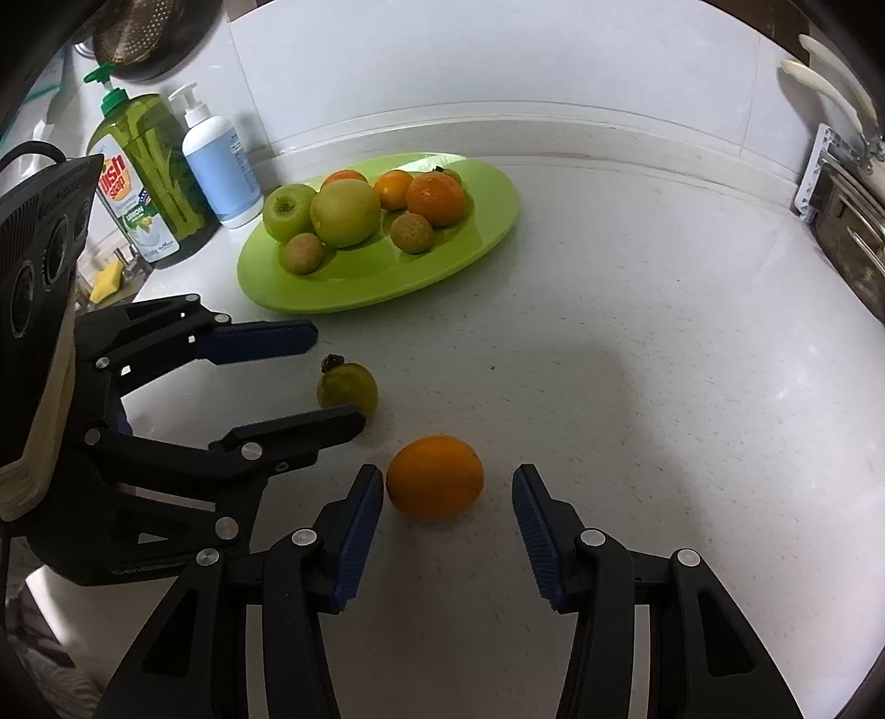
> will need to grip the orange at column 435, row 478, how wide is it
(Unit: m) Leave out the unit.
0.034
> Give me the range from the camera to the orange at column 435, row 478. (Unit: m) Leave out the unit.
0.110
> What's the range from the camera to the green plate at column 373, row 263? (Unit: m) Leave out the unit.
0.212
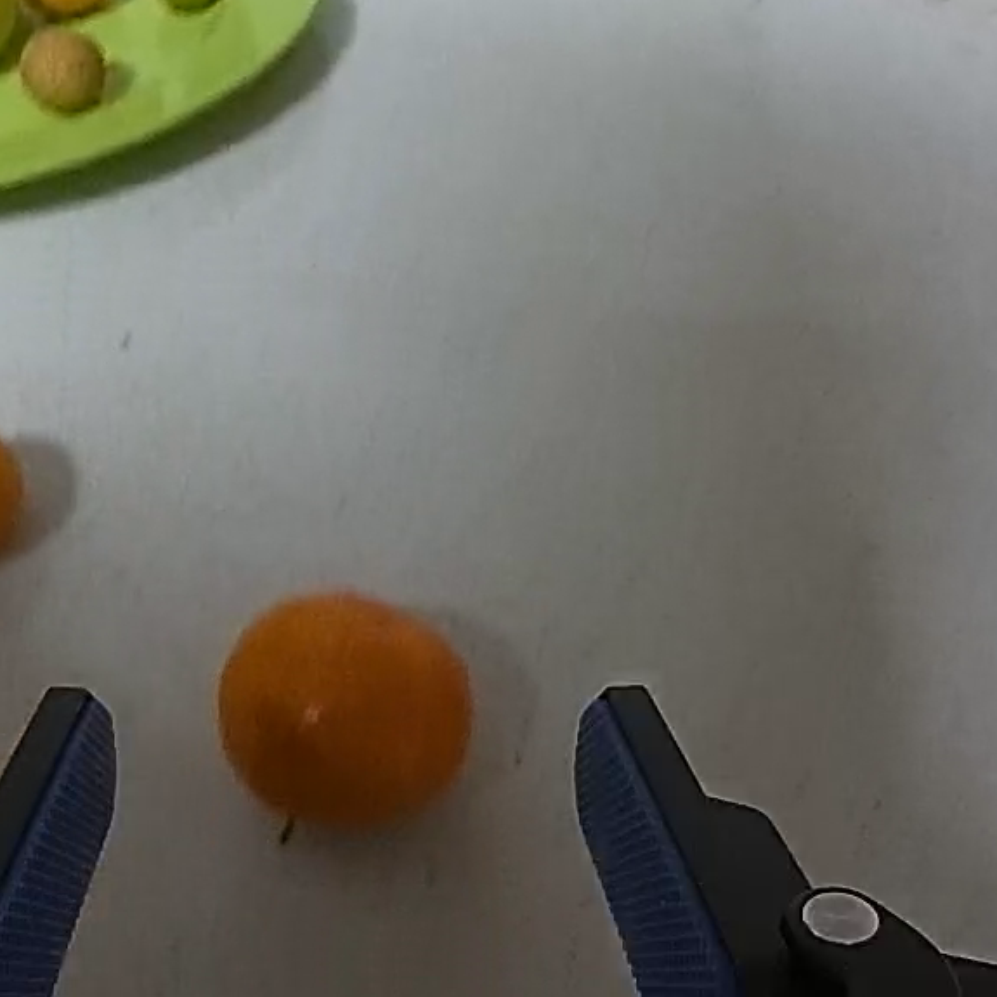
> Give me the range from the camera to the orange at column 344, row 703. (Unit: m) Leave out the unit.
0.150
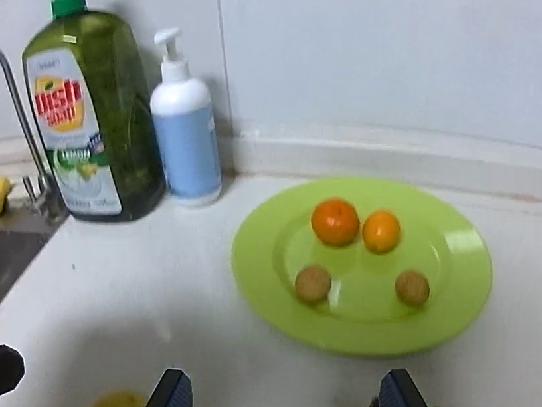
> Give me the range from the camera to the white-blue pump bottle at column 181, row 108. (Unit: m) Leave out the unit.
0.348
